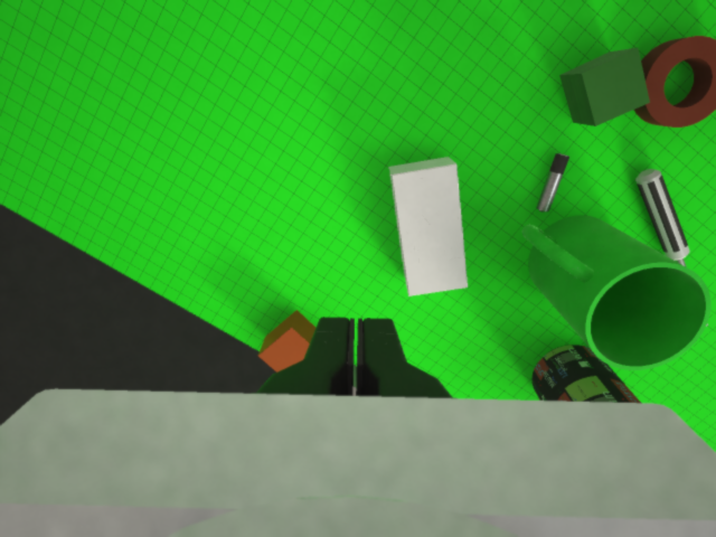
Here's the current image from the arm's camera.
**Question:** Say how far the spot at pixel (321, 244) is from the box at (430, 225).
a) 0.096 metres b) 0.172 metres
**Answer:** a

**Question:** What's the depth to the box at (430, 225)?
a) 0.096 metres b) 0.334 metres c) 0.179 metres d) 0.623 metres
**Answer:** b

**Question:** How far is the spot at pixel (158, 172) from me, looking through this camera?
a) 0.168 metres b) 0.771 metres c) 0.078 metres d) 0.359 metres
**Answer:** d

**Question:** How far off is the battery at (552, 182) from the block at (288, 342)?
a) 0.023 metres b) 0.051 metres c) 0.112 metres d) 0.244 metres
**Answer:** d

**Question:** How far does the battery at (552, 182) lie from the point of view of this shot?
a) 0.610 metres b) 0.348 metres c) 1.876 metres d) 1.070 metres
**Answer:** b

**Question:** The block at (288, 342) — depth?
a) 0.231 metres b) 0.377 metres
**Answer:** b

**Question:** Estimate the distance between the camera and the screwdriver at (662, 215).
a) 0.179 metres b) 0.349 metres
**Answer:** b

